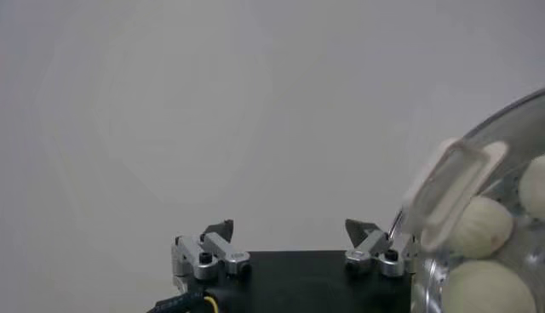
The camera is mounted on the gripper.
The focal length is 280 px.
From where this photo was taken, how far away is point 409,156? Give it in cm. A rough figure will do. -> roughly 56 cm
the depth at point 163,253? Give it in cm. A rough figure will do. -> roughly 58 cm
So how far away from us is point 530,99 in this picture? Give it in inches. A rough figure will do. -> roughly 12 in
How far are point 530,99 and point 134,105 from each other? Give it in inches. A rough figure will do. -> roughly 25 in
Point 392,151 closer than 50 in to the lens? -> yes
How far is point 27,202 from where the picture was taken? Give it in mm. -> roughly 591 mm
